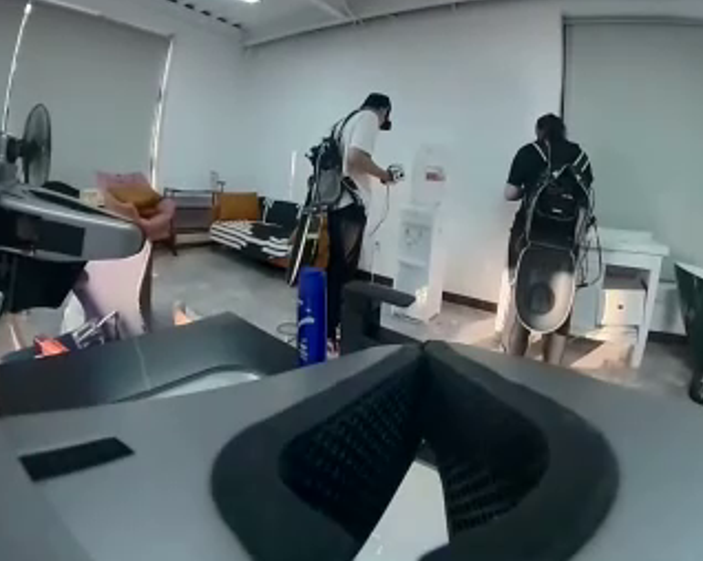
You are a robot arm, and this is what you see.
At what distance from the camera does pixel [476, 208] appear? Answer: Measured from the camera, pixel [476, 208] is 2.59 m away.
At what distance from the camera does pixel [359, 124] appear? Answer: Measured from the camera, pixel [359, 124] is 1.71 m away.
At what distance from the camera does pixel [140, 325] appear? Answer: Measured from the camera, pixel [140, 325] is 1.08 m away.
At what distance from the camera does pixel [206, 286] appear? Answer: Measured from the camera, pixel [206, 286] is 3.02 m away.
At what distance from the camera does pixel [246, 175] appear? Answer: Measured from the camera, pixel [246, 175] is 4.29 m away.
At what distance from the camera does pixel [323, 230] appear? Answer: Measured from the camera, pixel [323, 230] is 1.91 m away.
